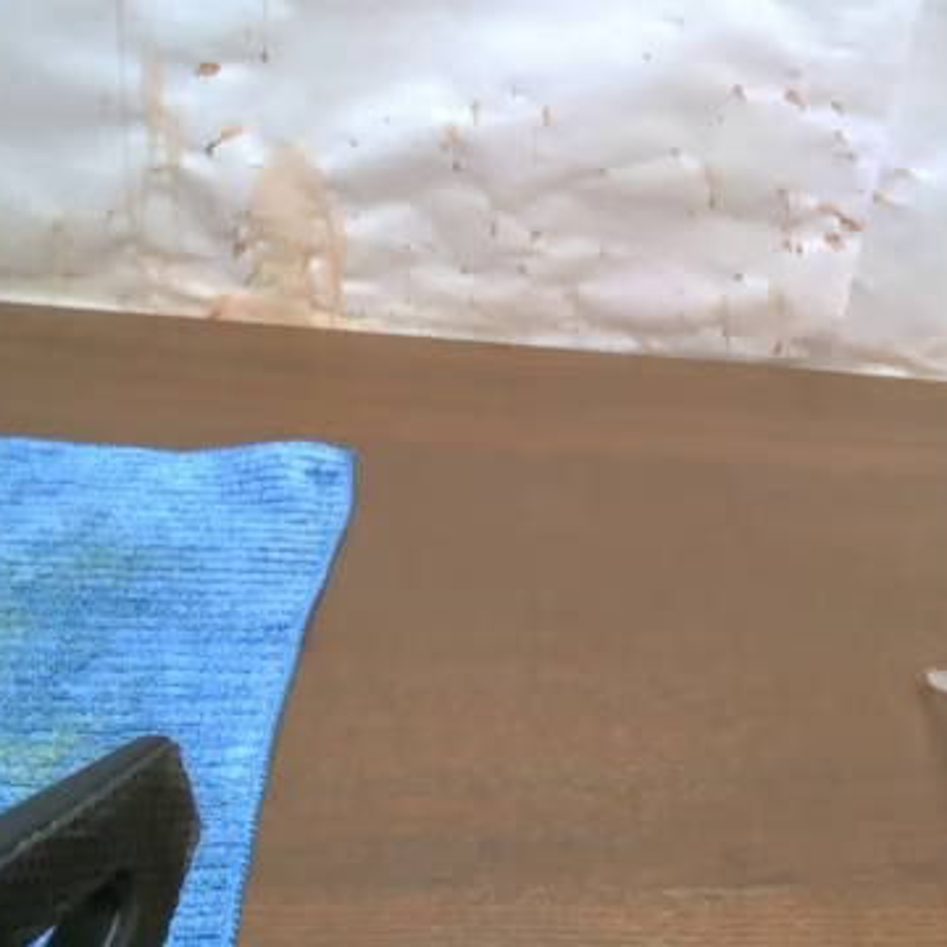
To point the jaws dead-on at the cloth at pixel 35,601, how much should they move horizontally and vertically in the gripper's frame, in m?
Left 0.227 metres; down 0.118 metres.
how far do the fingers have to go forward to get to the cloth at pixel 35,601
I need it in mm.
190 millimetres.
